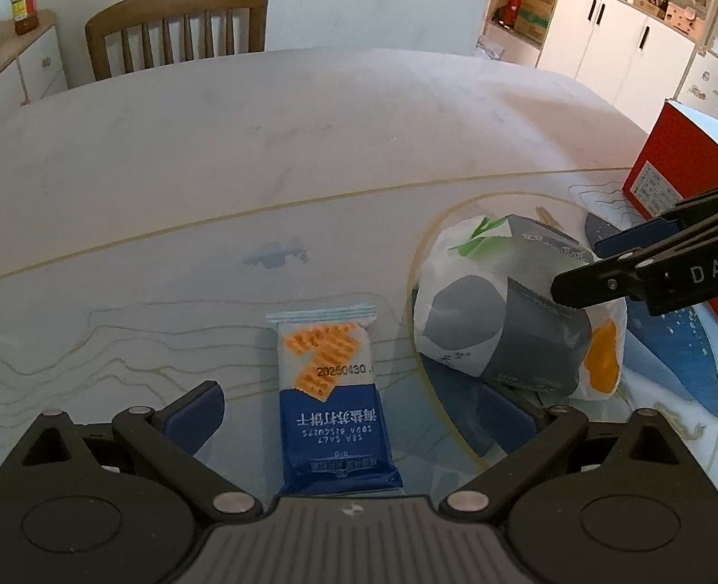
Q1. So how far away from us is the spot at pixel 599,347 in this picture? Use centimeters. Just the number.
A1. 15.9

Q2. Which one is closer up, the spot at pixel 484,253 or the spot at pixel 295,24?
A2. spot at pixel 484,253

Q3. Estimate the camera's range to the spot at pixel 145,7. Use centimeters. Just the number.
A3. 64.9

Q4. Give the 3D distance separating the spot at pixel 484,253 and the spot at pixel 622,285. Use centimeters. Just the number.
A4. 6.4

